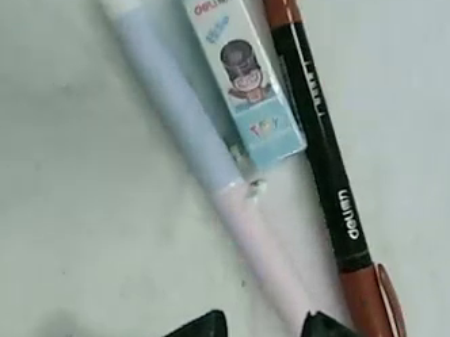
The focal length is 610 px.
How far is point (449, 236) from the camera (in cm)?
19.7
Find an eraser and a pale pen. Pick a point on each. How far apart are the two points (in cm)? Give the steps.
Eraser: at (237, 57), depth ≈ 18.0 cm
Pale pen: at (189, 140), depth ≈ 18.5 cm
Offset in the image plane ≈ 2.8 cm
Depth offset = 18.5 − 18.0 = 0.5 cm
Distance = √(offset in the image plane² + depth offset²) = √(2.8² + 0.5²) = 2.8 cm
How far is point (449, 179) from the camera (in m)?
0.194
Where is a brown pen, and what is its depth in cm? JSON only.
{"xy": [325, 145], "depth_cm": 18.4}
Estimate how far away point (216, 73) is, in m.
0.182
